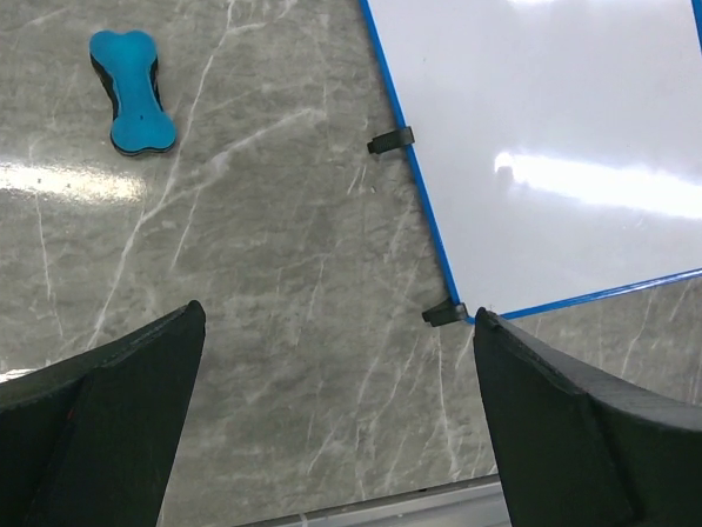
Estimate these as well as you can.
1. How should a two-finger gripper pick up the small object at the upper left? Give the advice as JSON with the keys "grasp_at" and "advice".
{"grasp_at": "the narrow middle", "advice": "close the fingers on the two long sides, then lift straight up"}
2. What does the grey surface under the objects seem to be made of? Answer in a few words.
Marble or marble-look material
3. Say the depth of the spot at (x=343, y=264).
364 mm
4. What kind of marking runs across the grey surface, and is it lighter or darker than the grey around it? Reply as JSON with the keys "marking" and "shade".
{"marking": "irregular veins", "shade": "lighter"}
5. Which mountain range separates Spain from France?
The Pyrenees separate Spain from France.
